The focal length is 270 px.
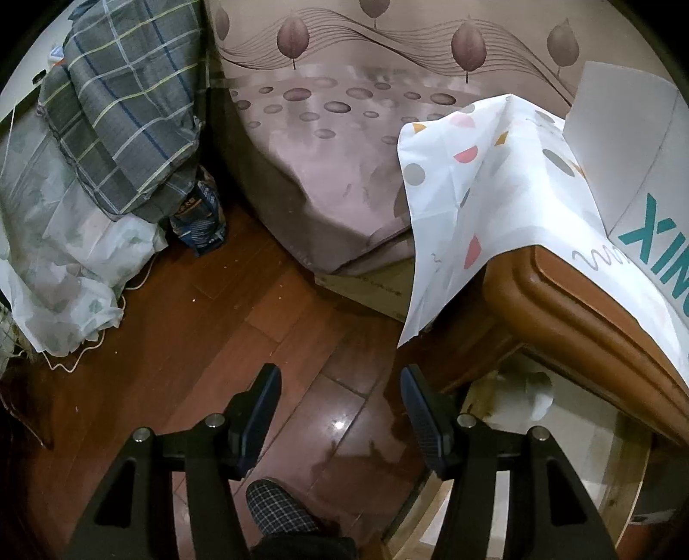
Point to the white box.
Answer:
(624, 142)

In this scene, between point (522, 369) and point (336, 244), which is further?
point (336, 244)

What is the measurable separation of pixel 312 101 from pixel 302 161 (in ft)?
0.379

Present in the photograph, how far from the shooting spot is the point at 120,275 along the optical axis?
58.6 centimetres

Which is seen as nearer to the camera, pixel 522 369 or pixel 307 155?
pixel 522 369

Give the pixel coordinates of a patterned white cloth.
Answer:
[465,194]

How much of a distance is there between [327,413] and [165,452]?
0.477 metres

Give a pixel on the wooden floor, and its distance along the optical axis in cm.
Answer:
(206, 345), 57.3 cm

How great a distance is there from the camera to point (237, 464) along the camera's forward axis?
0.206ft

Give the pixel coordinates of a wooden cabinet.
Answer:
(572, 301)

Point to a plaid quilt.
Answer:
(125, 107)

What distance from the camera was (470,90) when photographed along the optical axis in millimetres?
281

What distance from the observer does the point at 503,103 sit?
0.800ft

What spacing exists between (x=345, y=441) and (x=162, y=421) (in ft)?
1.413

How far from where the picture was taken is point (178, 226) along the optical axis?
0.630m

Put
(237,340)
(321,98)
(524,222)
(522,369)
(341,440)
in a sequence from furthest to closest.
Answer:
1. (237,340)
2. (341,440)
3. (321,98)
4. (522,369)
5. (524,222)

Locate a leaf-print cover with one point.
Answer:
(335, 151)

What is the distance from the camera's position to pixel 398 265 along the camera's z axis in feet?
1.452

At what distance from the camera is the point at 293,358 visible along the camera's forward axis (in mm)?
559

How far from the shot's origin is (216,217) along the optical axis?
66.9cm

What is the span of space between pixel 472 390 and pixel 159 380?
0.658m

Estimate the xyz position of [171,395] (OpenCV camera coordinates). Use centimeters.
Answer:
(-40.1, 23.4, 50.4)

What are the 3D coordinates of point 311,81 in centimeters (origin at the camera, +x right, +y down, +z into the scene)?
(-5.0, -36.4, 33.6)
